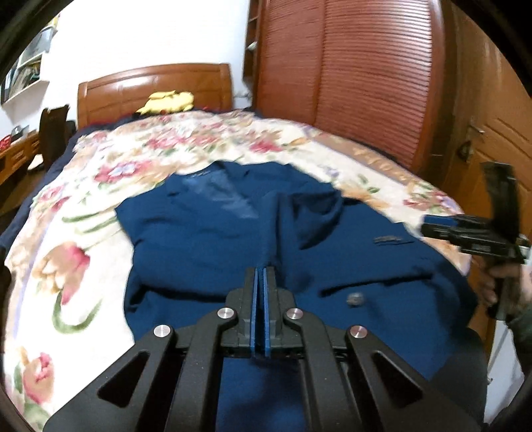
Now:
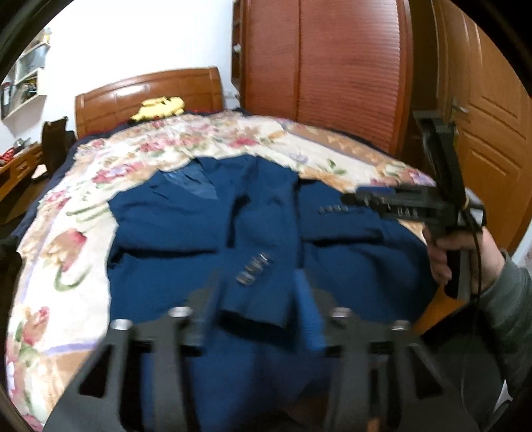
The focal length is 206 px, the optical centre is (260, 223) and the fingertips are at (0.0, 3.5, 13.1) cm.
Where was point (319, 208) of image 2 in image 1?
[374, 237]
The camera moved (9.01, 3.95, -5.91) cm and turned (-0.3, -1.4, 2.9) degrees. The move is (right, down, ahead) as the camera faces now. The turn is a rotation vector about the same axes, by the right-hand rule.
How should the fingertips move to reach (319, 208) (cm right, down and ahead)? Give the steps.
Same point in image 1: (374, 237)
Lens distortion: too large to triangulate
Estimated depth ≈ 36.3 cm
Right of the camera ≈ 10.6 cm
Down from the camera ≈ -2.7 cm
Offset = (right, down, depth) - fingertips = (10.6, -2.7, 36.3) - (0.0, 3.5, 13.1) = (10.6, -6.2, 23.2) cm
Would the fingertips close on that exact spot? no
